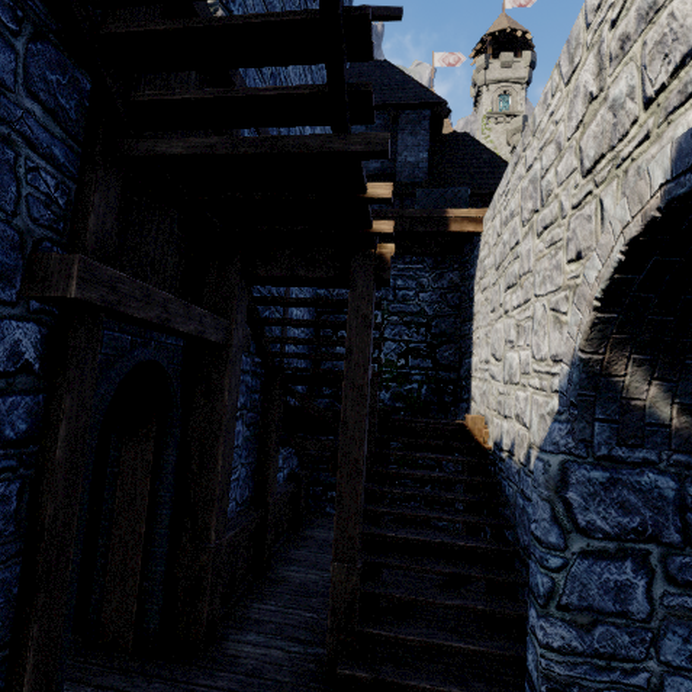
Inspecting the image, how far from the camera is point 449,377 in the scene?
33.1 feet

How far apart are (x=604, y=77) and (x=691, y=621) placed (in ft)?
12.7

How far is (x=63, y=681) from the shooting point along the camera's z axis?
308cm

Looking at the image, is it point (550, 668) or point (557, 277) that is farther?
point (557, 277)

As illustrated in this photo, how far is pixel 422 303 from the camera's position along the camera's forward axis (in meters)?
10.4

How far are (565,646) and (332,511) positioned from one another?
7083 mm

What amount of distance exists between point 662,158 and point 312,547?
7.22 metres

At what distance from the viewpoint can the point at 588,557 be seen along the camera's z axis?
351 centimetres

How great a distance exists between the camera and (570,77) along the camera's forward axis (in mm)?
4183

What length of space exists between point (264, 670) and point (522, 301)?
466cm

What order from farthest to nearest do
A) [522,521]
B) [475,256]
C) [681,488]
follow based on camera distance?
[475,256] → [522,521] → [681,488]

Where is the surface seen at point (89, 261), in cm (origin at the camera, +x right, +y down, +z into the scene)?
(-146, -48, 253)

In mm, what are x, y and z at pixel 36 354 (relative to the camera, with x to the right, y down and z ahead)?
(-1820, 46, 2624)

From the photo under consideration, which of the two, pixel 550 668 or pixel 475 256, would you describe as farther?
pixel 475 256

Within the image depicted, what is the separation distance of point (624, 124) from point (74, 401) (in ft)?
12.9

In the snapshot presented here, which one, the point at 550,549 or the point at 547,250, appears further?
the point at 547,250

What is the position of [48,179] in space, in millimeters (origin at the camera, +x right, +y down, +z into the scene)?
(-1765, -992, 2615)

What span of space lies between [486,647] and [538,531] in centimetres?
137

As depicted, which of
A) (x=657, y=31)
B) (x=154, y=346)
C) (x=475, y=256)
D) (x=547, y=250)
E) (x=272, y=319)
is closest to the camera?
(x=657, y=31)

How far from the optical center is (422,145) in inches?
587

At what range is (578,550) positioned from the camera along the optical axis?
11.5 feet

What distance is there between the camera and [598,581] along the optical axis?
11.4ft

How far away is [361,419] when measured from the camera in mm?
4510
